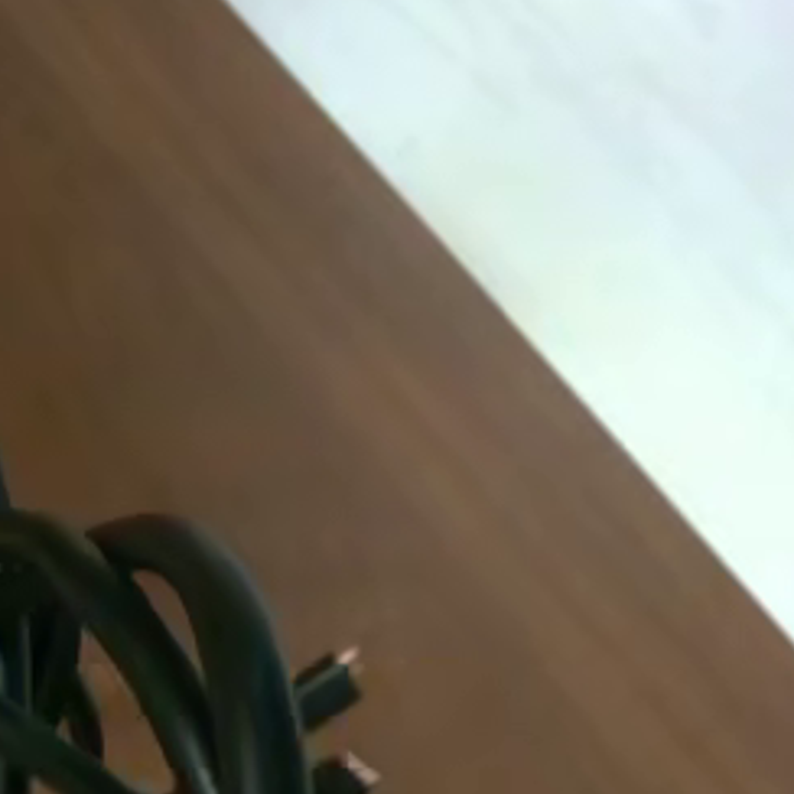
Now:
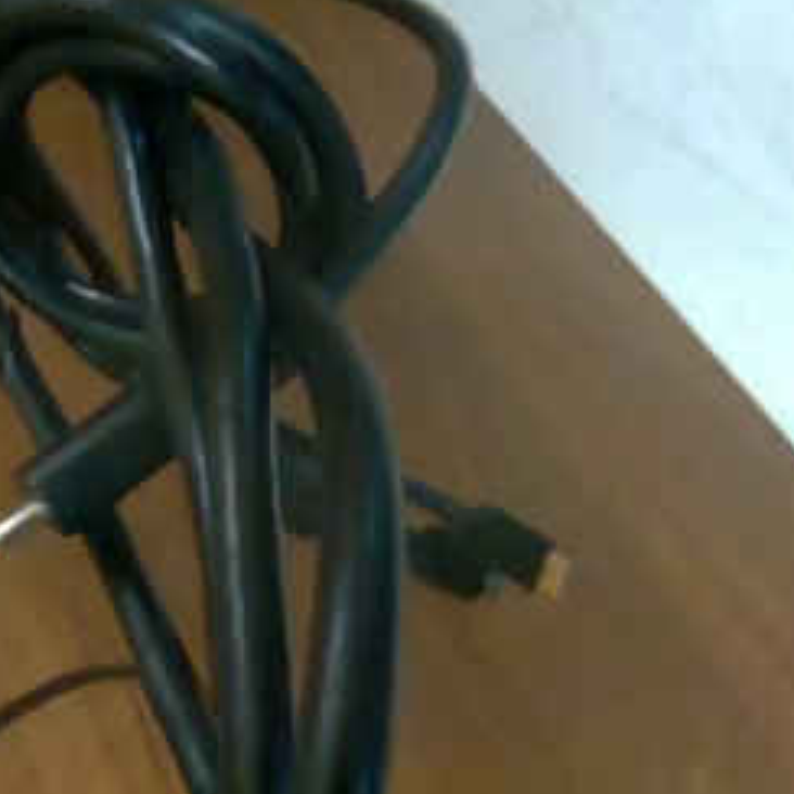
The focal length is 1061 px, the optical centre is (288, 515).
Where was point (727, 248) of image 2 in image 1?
[400, 84]
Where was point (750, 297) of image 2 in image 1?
[425, 133]
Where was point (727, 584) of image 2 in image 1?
[414, 417]
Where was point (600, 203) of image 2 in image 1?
[279, 39]
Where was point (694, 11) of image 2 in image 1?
out of view
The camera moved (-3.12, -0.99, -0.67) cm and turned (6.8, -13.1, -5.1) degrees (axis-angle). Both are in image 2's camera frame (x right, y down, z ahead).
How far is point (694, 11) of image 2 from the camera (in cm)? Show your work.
Match in image 1: out of view, so can't triangulate
Depth by eye: about 57.6 cm
